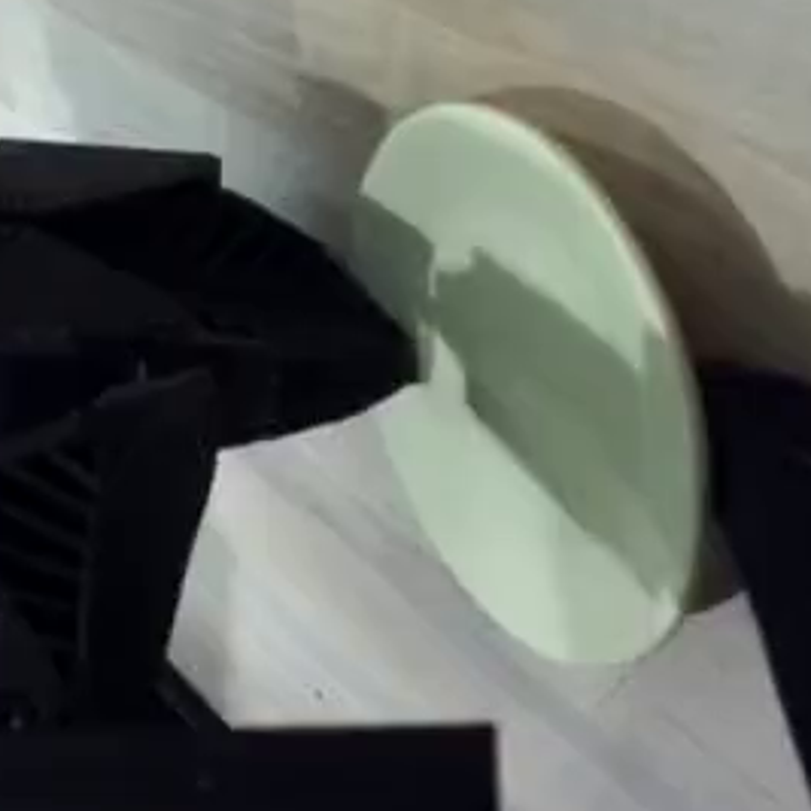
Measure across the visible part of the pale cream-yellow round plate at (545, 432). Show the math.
Physical size ~ 10.9 cm
Edges: (463, 105), (601, 659)
Size in pixels = sqrt((601 - 463)**2 + (659 - 105)**2) = 571 px
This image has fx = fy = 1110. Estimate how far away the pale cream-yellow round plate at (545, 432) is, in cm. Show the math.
Distance = focal length * physical size / size in pixels = 1110 * 10.9 / 571 = 21.2 cm
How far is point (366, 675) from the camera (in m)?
0.33
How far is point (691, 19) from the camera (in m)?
0.18
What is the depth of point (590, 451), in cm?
20.6
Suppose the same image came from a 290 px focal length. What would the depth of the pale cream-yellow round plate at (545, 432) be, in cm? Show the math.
Distance = focal length * physical size / size in pixels = 290 * 10.9 / 571 = 5.5 cm
